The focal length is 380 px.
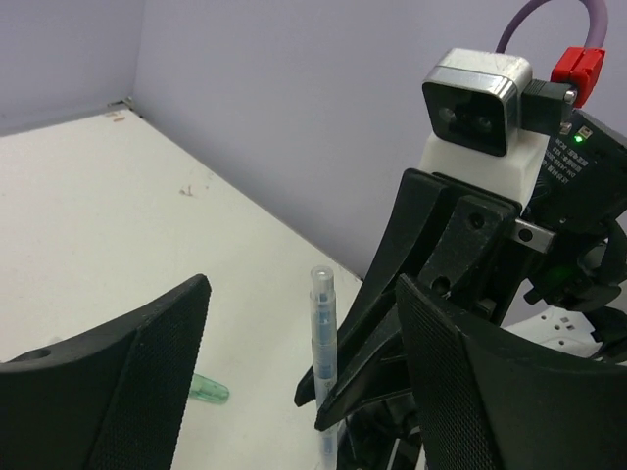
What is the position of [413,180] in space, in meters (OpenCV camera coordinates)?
(0.048, -0.029, 0.192)

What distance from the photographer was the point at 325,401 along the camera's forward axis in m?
0.164

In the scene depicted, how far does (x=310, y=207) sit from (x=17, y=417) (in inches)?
29.44

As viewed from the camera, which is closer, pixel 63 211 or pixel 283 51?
pixel 63 211

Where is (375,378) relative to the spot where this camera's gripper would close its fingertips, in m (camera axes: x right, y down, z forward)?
(0.034, 0.041, 0.029)

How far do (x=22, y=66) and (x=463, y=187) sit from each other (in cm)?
75.3

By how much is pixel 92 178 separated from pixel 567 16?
2.454 feet

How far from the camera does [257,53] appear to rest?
2.289 ft

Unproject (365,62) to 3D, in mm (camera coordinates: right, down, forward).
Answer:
(76, -289, 625)

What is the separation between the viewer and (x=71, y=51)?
676 mm

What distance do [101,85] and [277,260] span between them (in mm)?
519

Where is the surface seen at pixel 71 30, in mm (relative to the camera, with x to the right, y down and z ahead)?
(-430, -358, 653)

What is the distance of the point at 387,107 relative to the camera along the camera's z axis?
2.111ft

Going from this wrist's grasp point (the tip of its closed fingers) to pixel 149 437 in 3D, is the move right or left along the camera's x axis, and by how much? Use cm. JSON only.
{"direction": "left", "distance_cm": 3.6}

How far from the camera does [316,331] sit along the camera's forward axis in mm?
149

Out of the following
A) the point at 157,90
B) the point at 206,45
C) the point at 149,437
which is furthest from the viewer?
the point at 157,90

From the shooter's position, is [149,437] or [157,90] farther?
[157,90]

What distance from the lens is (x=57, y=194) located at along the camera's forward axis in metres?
0.591

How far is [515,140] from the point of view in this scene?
176 millimetres

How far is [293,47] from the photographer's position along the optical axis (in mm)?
665

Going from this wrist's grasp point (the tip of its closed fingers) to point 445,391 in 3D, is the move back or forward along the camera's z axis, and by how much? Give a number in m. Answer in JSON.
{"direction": "back", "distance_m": 0.055}

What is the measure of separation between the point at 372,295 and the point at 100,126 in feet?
2.501

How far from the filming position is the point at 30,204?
1.830 ft

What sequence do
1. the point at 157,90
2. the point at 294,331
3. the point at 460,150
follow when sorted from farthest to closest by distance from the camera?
the point at 157,90 → the point at 294,331 → the point at 460,150

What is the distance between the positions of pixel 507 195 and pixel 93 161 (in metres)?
0.704

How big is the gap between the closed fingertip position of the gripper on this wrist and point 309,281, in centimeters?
55.7

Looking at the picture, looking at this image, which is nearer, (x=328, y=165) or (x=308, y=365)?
(x=308, y=365)
